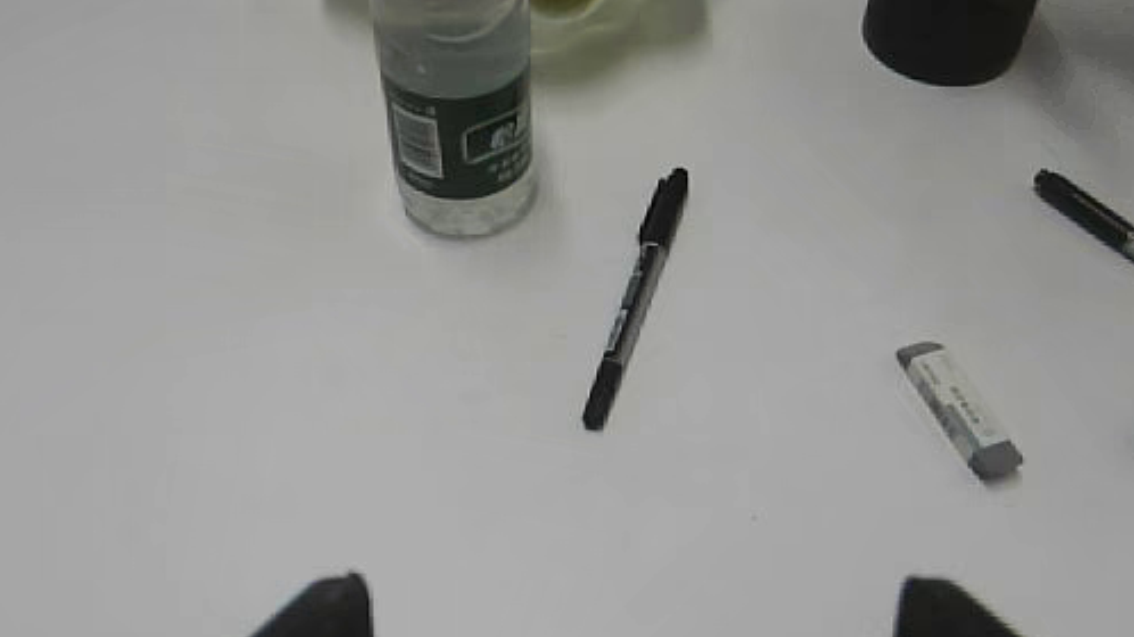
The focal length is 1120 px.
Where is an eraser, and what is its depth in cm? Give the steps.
Location: (959, 412)
Edge pixels: (912, 343), (1006, 478)
Apparent size = √((1006 − 912)² + (478 − 343)²) = 165 px
Real size ≈ 6.3 cm
Distance from the camera = focal length × real size / apparent size = 1120 × 6.3 / 165 = 42.8 cm
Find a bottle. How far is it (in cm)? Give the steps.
Location: (456, 105)
Edge pixels: (379, 45), (530, 41)
Apparent size = √((530 − 379)² + (45 − 41)²) = 151 px
Real size ≈ 5.6 cm
Distance from the camera = focal length × real size / apparent size = 1120 × 5.6 / 151 = 41.5 cm
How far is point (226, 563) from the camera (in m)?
0.383
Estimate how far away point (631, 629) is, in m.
0.372
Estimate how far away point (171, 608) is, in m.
0.372
